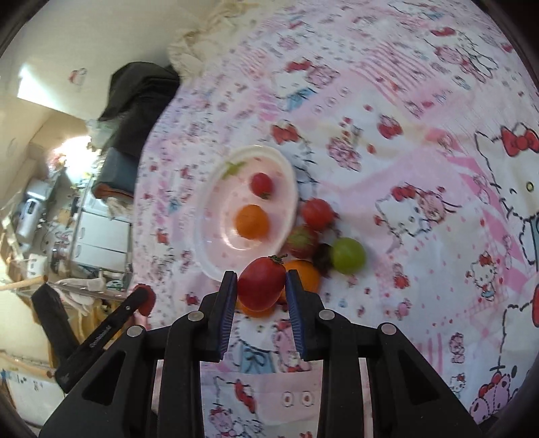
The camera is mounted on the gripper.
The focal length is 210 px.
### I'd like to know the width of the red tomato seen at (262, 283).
2.7cm

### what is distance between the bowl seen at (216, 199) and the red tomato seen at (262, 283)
25.3cm

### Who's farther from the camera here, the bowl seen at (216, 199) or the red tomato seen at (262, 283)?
the bowl

